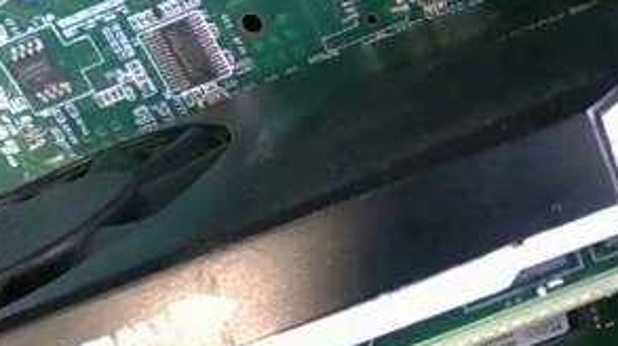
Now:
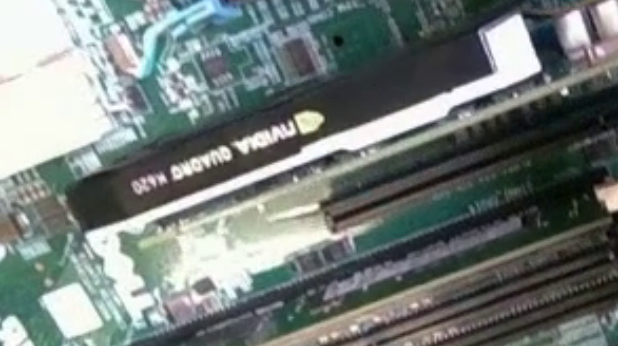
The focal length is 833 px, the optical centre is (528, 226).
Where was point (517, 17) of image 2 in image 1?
out of view
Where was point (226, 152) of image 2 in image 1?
out of view
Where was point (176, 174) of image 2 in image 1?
out of view
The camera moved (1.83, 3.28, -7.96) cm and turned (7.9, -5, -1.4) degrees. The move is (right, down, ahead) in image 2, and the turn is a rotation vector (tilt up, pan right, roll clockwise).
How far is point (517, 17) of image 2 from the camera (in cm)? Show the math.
Match in image 1: out of view, so can't triangulate
Depth ≈ 14.5 cm
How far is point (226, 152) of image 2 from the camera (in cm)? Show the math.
Match in image 1: out of view, so can't triangulate
Depth ≈ 14.4 cm
